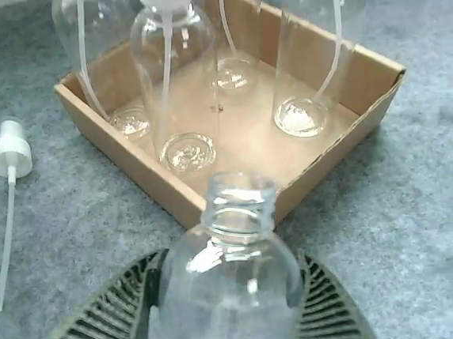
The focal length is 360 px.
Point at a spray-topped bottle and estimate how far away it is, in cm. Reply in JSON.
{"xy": [320, 31], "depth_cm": 18.5}
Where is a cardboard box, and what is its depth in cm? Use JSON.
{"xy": [297, 162], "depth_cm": 23.3}
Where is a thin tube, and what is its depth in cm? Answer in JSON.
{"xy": [5, 266], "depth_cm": 18.5}
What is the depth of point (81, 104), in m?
0.21
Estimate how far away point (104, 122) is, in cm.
20.5
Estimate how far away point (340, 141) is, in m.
0.20
